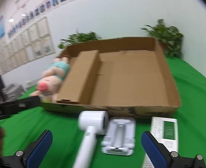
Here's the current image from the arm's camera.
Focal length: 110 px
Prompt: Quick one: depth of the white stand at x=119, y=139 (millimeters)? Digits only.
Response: 186

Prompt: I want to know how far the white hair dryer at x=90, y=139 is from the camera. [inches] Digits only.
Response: 7.2

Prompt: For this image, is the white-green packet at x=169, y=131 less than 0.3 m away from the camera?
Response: Yes

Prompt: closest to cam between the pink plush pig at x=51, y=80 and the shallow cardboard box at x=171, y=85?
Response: shallow cardboard box

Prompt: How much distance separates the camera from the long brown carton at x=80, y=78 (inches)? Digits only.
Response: 12.0

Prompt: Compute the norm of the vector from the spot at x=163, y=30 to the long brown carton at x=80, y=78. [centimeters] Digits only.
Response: 98.8

